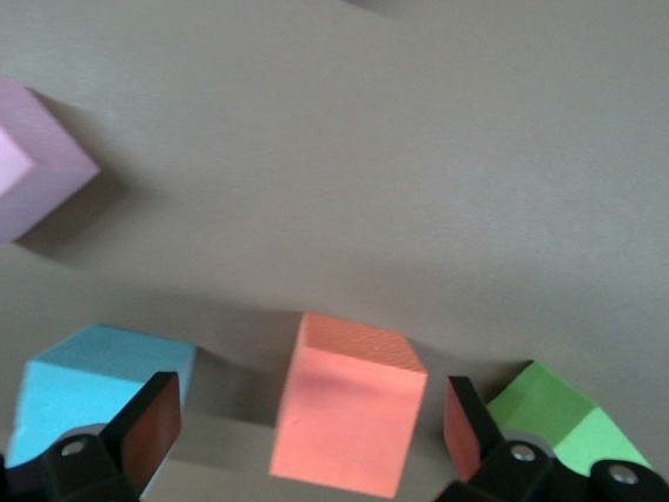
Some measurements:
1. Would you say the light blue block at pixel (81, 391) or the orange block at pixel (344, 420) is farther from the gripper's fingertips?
The light blue block.
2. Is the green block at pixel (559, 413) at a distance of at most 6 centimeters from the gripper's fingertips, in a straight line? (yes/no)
No.
